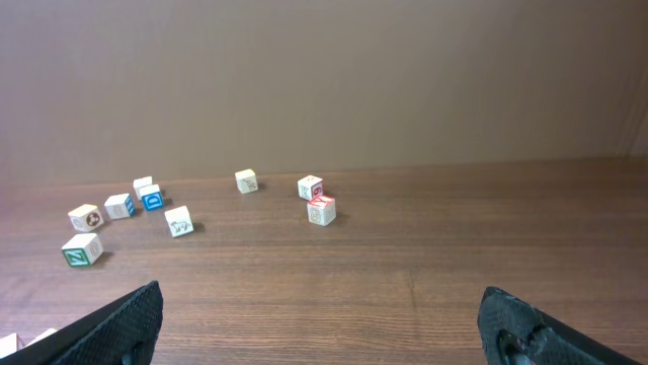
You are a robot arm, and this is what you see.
[request] Would moving the gripper rightward in the image take it from the pale cube near column 82, row 249 toward the small white wooden letter cube near column 322, row 204?
A) no B) yes
[reply] B
[request] Assuming the lens faces south, is the small white wooden letter cube near column 322, row 204 west or east of the pale cube near column 82, row 249?
A) east B) west
[reply] B
